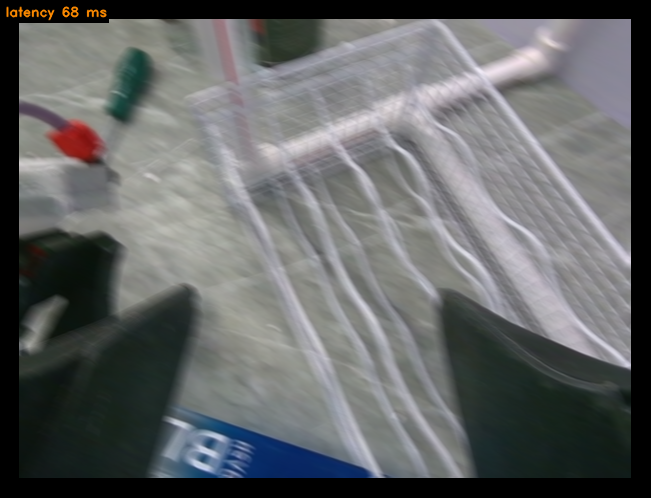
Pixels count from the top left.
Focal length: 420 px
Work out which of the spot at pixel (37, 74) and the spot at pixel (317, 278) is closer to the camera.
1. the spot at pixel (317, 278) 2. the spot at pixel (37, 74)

1

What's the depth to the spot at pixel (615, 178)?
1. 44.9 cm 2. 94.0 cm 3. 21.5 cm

1

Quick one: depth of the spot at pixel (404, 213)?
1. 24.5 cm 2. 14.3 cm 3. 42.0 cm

3

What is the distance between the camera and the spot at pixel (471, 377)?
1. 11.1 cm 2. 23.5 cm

1

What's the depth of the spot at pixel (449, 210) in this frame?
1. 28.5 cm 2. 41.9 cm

2

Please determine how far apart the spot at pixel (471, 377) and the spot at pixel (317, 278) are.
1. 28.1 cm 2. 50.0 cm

1

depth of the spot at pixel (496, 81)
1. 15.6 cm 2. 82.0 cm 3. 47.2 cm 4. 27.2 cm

3

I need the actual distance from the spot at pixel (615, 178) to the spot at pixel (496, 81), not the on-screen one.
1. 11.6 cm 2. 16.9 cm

2

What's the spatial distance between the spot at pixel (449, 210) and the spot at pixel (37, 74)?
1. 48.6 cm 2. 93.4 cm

1

